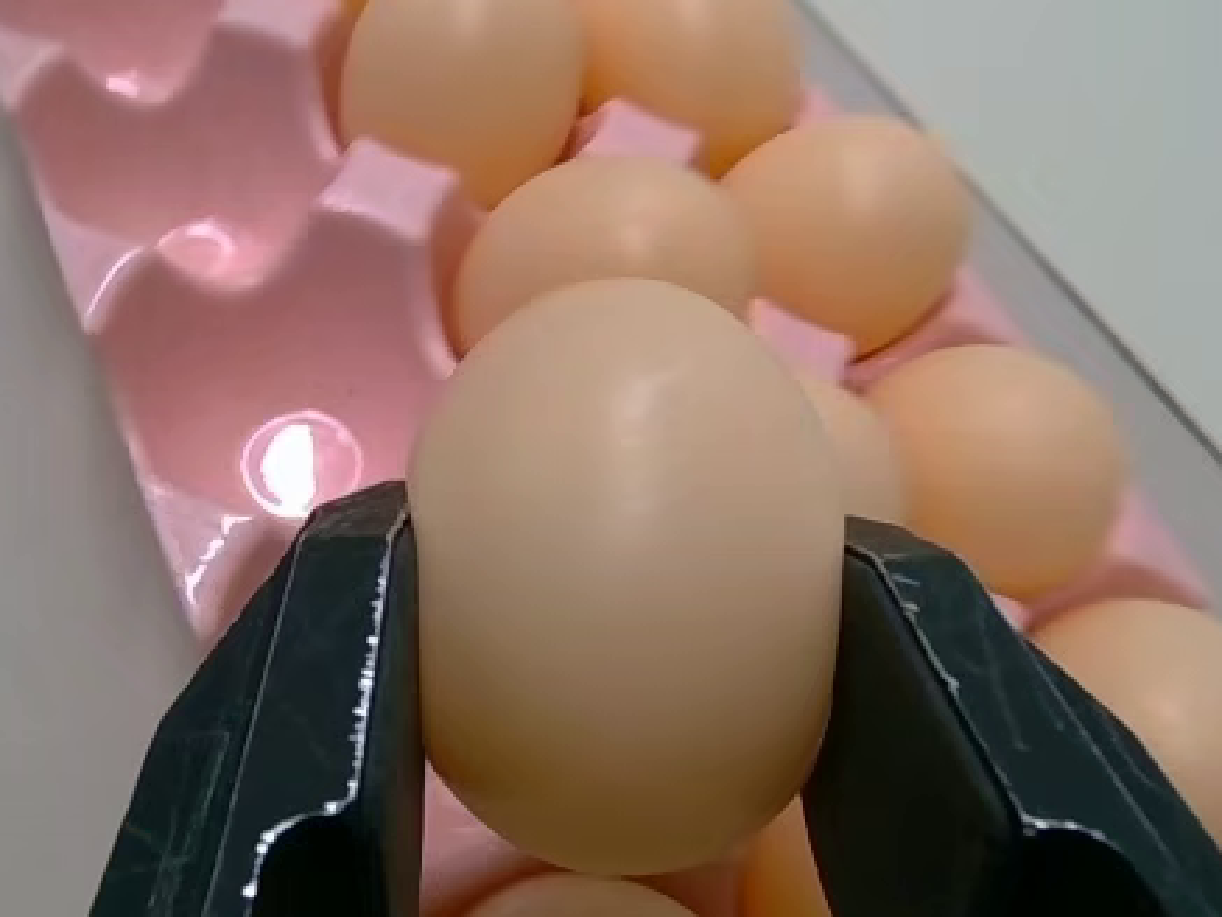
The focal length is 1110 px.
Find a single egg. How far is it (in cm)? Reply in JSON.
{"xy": [622, 563], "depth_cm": 7.7}
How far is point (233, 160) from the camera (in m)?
0.191
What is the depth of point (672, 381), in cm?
8.4
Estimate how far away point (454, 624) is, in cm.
8.1
